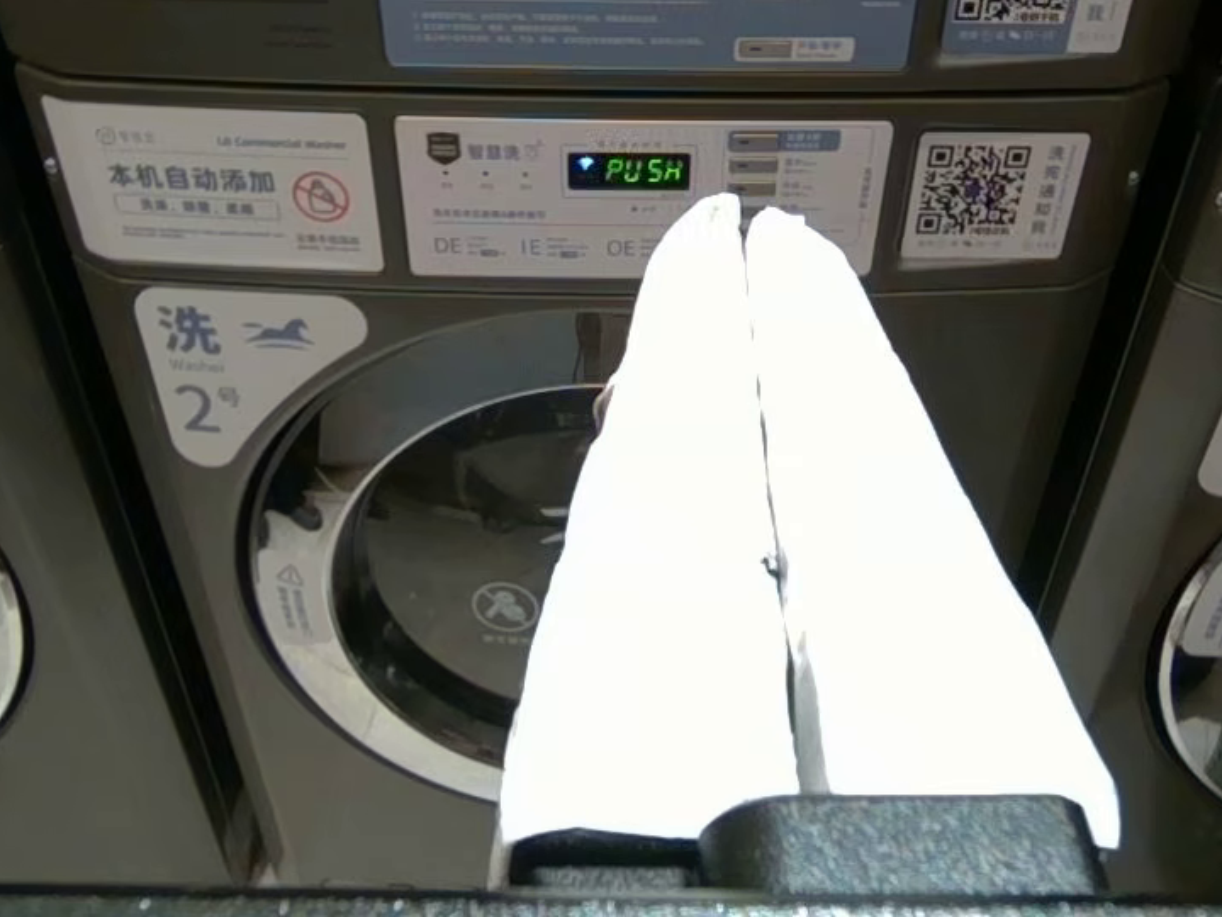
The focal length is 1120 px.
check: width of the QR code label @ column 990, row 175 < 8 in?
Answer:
yes
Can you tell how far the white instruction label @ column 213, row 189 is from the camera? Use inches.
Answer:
25.6 in
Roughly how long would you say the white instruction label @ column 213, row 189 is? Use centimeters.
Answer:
18.6 cm
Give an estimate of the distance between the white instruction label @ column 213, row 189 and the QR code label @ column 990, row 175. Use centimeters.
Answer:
45.6 cm
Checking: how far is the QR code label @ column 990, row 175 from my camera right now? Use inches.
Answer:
26.0 in
